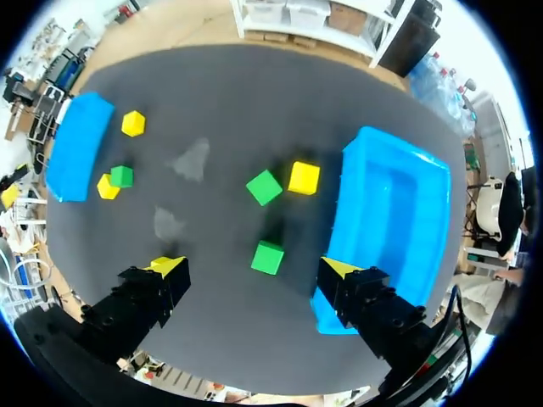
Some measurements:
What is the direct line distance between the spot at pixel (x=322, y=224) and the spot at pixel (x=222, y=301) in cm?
17.3

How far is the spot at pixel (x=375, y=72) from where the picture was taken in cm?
92.3

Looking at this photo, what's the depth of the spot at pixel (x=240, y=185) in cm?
22.6

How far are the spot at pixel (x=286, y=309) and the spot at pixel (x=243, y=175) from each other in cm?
19.3

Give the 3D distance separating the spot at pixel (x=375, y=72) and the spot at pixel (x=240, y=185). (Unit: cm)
150.2

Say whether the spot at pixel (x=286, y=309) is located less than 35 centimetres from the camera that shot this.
yes

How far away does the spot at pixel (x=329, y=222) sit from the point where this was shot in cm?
21.5

